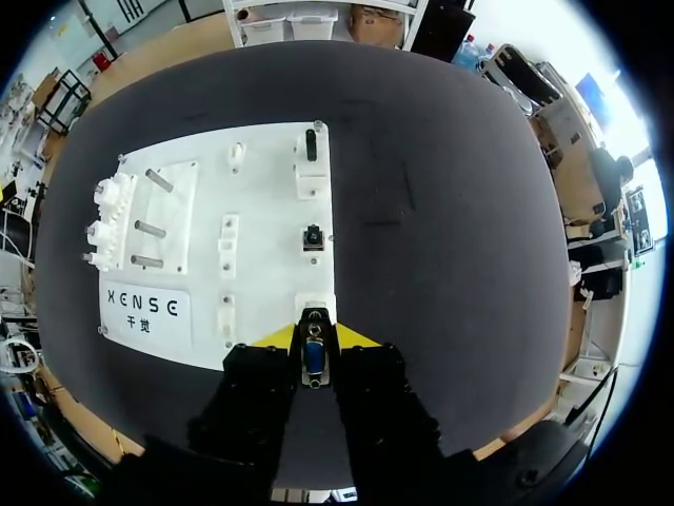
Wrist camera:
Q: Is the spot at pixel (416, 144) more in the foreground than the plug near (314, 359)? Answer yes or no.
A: No
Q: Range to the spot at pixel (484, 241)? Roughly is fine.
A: Looks like 21 cm.
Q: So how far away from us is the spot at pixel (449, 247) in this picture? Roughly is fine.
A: Around 21 cm.
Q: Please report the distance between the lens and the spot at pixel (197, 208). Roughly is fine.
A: 19 cm from the camera.
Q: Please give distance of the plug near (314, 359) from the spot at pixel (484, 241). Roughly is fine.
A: My estimate is 23 cm.
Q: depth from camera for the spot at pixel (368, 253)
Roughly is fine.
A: That's 20 cm.
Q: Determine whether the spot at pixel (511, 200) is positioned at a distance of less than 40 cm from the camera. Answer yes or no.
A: Yes
